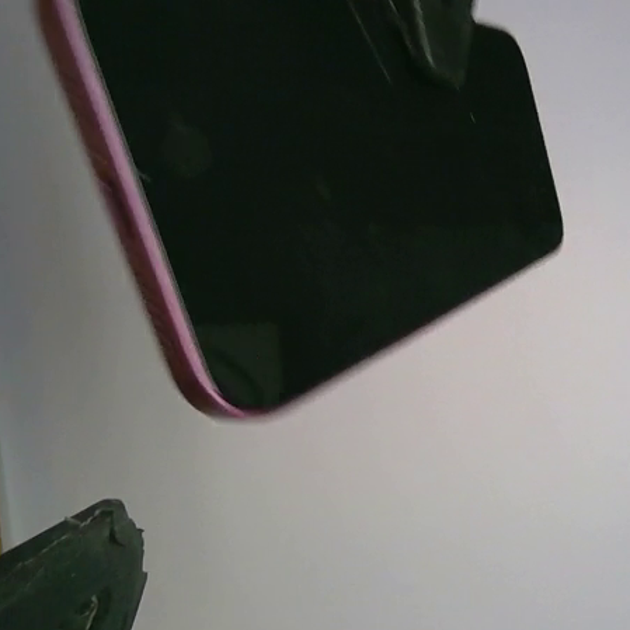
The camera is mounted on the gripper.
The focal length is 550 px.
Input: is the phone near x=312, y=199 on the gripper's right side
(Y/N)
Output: N
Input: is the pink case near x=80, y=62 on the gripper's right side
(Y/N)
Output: N
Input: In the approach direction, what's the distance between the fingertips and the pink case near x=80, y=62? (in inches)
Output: Roughly 0.2 inches ahead of the tips.
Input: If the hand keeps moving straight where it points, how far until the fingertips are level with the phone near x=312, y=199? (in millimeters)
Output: Looks like 22 millimeters.
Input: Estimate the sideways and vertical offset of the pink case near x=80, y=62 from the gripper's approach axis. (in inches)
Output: The gripper should go 1.6 inches to the left and 2.9 inches up.
